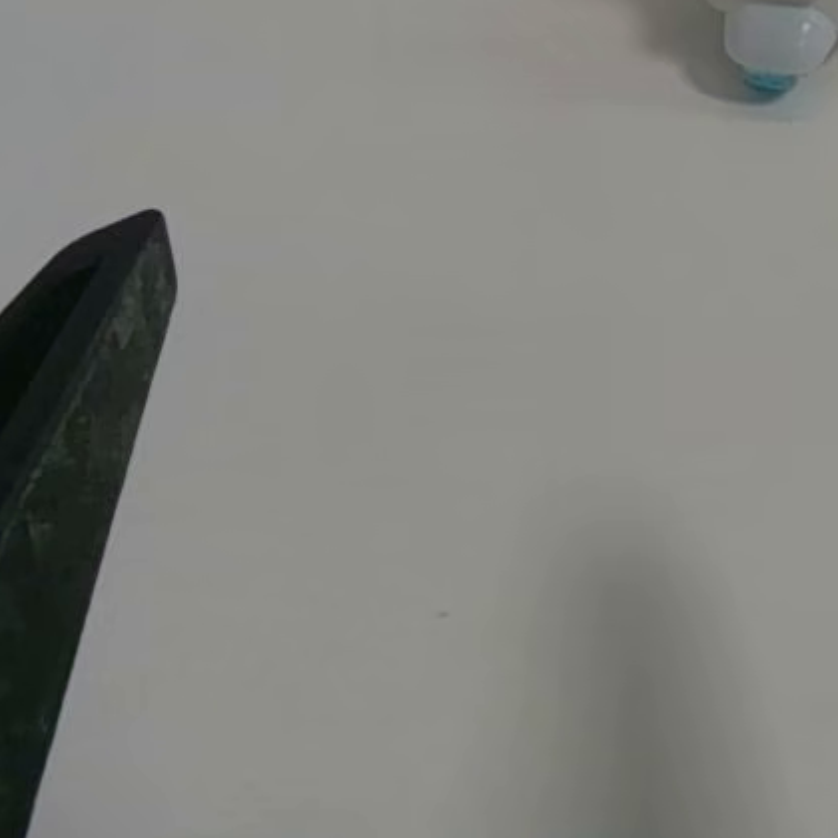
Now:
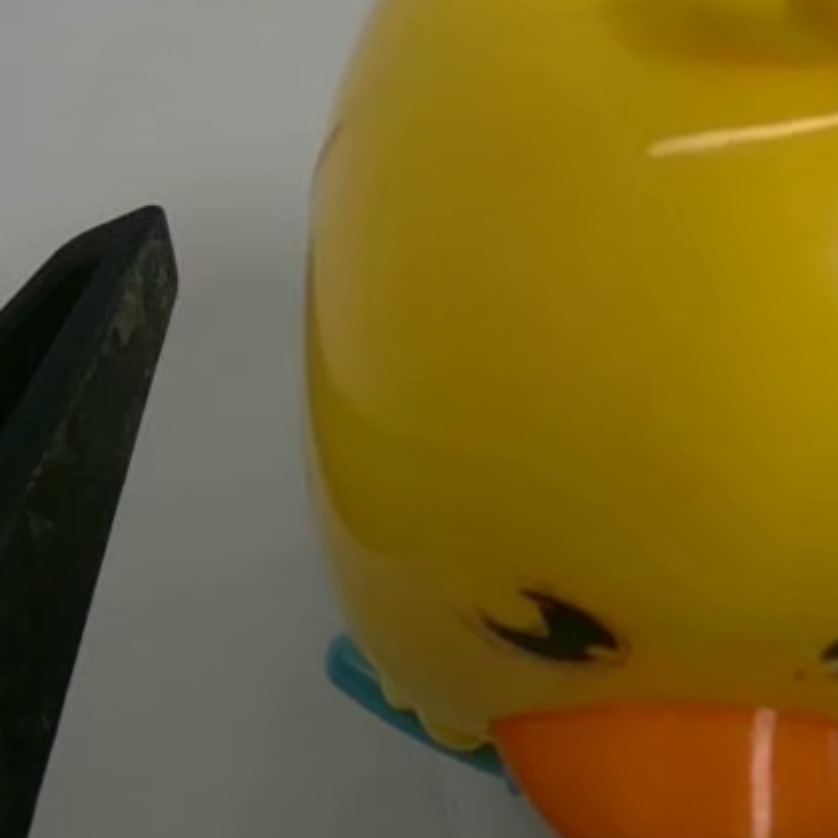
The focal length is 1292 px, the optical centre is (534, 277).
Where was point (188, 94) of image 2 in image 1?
out of view
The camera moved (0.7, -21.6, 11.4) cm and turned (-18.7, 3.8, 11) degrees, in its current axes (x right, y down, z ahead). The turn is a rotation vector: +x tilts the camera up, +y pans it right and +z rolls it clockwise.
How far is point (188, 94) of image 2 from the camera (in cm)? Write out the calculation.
Same point in image 1: out of view, so can't triangulate
Estimated depth: about 19.9 cm
